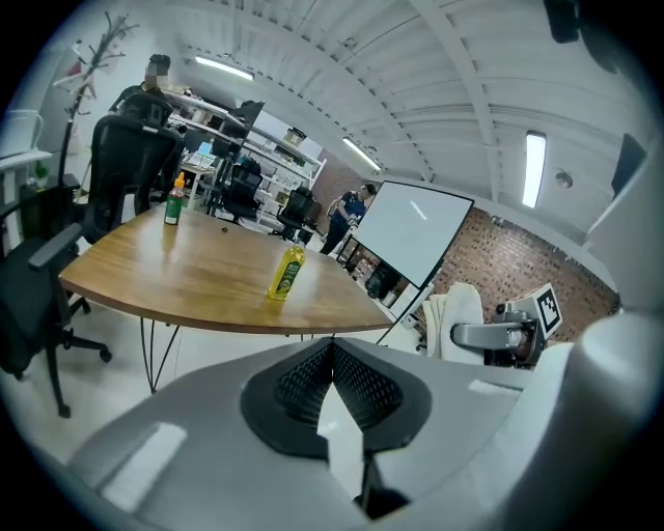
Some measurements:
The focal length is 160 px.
Q1. Camera distance of the yellow bottle located at (287, 273)? Measure in m.
A1. 0.39 m.

Q2. Find the distance between the surface at (393, 286) and the camera. Measure in m.
A2. 3.06 m.

Q3. Can you tell how far the surface at (325, 132) is from the camera? Measure in m.
A3. 3.33 m.

Q4. The surface at (379, 136): more than 5 m from the lens or not?
A4. No.

Q5. the depth at the surface at (343, 190)? Measure in m.
A5. 5.44 m.

